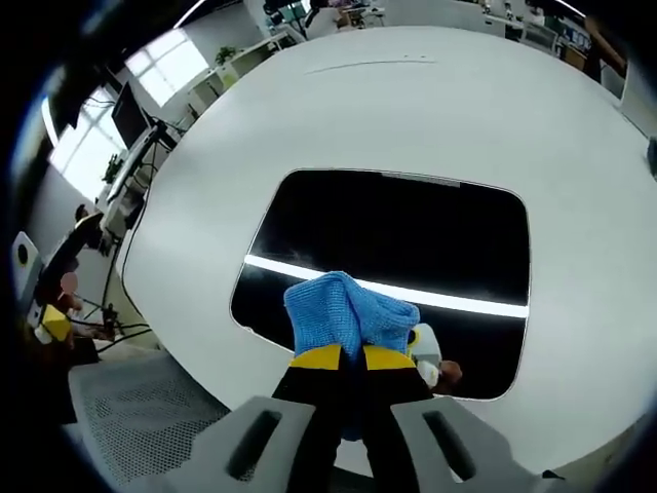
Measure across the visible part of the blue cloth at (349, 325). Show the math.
Physical size ≈ 3.9 cm
Opposite edges: (346, 354), (354, 280)
Size in the image = sqrt((354 - 346)^2 + (354 - 280)^2) = 74 px
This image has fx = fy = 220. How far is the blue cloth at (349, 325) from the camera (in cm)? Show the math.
Depth = focal length * physical size / size in the image = 220 * 3.9 / 74 = 11.6 cm
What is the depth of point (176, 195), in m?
0.307
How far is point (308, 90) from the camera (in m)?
0.302
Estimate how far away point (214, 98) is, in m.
2.823
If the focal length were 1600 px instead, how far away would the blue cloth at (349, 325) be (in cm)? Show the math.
Depth = focal length * physical size / size in the image = 1600 * 3.9 / 74 = 84.3 cm
